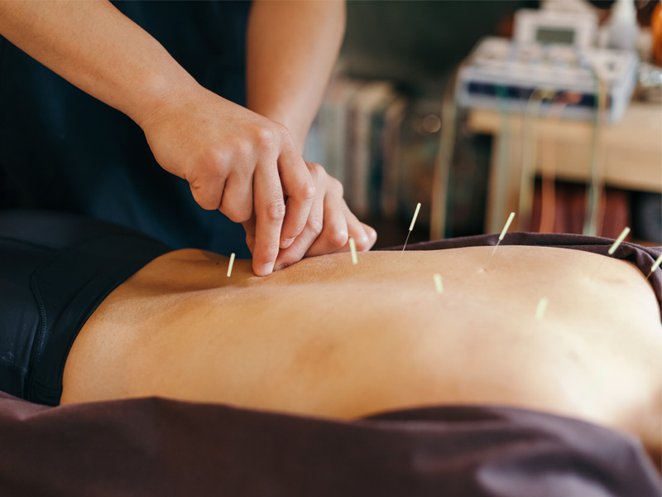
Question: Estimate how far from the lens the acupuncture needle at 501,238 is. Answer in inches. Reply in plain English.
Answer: 25.4 in, roughly.

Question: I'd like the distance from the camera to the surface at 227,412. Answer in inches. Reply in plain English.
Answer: 19.5 in from the camera.

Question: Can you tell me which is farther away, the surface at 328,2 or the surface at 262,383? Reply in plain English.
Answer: The surface at 328,2, I'd say.

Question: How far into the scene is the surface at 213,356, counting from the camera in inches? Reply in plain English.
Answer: I'd estimate 21.9 in.

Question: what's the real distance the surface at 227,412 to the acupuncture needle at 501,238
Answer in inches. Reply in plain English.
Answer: I'd say 9.9 in.

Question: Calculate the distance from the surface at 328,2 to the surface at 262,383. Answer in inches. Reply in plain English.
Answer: Approximately 15.9 in.

